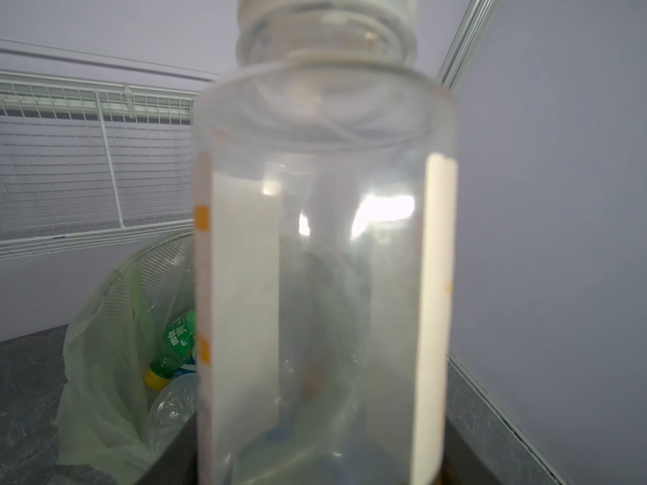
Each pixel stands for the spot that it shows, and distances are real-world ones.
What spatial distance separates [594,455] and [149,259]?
2.725 ft

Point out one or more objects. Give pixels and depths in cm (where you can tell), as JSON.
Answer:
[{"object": "clear bottle", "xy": [322, 251]}, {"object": "pale green bin", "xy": [107, 336], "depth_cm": 26.2}]

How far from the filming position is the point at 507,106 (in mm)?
565

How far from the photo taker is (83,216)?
407 mm

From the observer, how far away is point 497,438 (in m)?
0.068

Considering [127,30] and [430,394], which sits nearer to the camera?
[430,394]

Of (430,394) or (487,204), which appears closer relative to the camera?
(430,394)

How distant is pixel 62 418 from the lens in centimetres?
16.8

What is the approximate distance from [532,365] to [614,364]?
12.9cm

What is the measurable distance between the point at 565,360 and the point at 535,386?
0.297 feet

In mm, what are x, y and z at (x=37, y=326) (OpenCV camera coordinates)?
(-501, 138, 456)

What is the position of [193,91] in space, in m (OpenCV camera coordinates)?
(-0.188, -0.204, 0.382)

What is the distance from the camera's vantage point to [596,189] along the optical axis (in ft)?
1.590

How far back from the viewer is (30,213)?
0.368 metres

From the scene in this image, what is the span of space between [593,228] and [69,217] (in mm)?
862

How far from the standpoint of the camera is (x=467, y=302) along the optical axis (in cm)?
69.2

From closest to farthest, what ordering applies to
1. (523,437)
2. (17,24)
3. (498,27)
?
(17,24) < (498,27) < (523,437)

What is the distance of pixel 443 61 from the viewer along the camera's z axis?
621mm
